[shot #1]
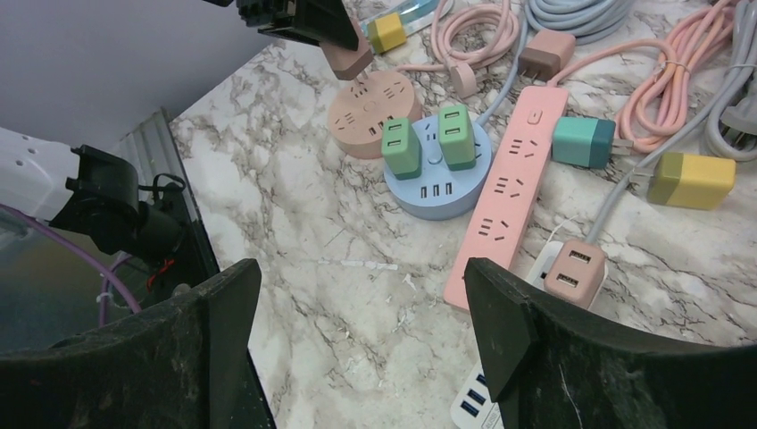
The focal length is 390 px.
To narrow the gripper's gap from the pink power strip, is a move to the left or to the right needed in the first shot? right
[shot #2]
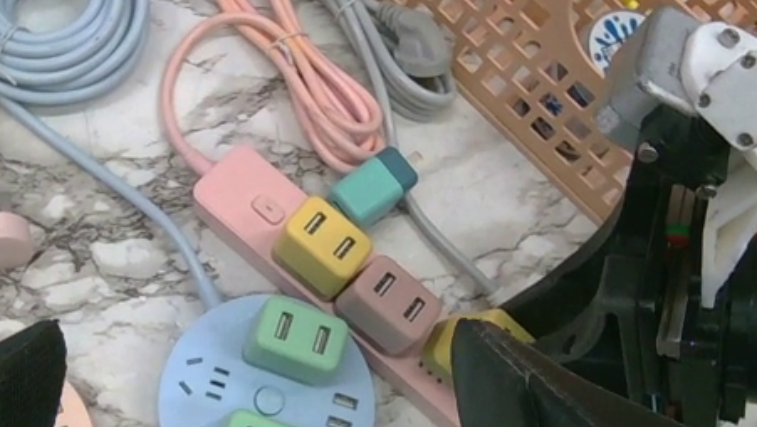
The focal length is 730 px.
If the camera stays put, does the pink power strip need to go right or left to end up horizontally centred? right
